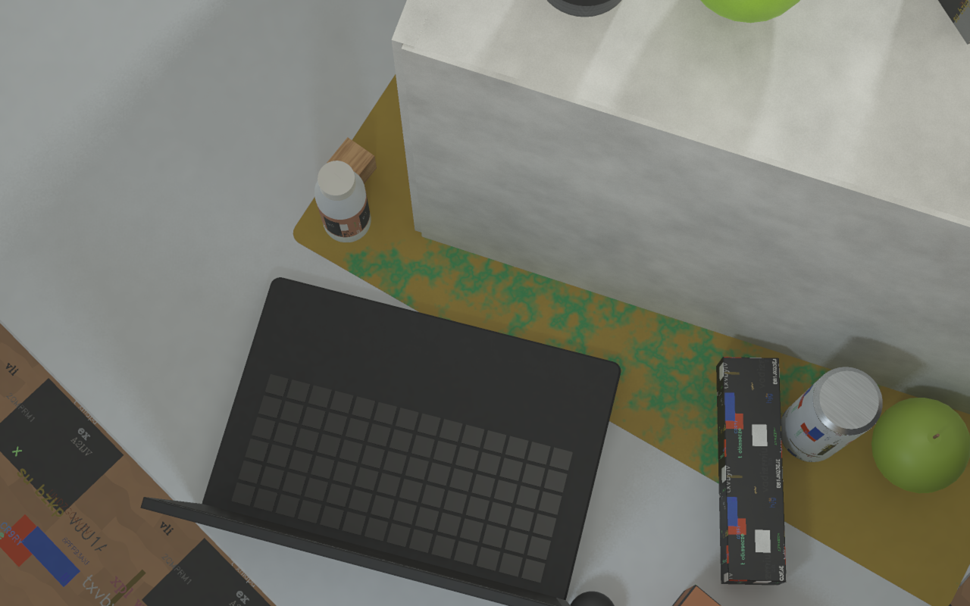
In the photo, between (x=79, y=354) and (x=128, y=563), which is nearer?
(x=79, y=354)

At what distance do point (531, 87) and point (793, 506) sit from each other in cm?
49.0

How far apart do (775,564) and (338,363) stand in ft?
1.30

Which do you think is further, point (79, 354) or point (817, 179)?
point (79, 354)

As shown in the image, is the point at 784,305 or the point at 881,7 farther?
the point at 784,305

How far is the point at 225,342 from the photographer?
124.3cm

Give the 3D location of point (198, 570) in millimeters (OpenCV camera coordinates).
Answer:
(-361, 337, 1821)

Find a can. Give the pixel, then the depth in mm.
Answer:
[831, 414], 1093 mm

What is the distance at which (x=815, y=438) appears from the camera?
113.7cm

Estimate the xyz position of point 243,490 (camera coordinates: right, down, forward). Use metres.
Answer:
(-0.200, 0.155, 1.195)

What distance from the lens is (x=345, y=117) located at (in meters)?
1.30

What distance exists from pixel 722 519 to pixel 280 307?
1.354 feet

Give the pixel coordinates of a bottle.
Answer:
[342, 202]

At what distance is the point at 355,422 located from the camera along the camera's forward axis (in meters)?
1.21

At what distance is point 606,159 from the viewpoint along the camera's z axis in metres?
0.96

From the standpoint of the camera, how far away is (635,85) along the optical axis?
900 millimetres

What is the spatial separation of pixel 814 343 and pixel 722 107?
1.158 feet

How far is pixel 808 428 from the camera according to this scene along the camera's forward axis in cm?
113.1

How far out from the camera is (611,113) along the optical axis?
895mm
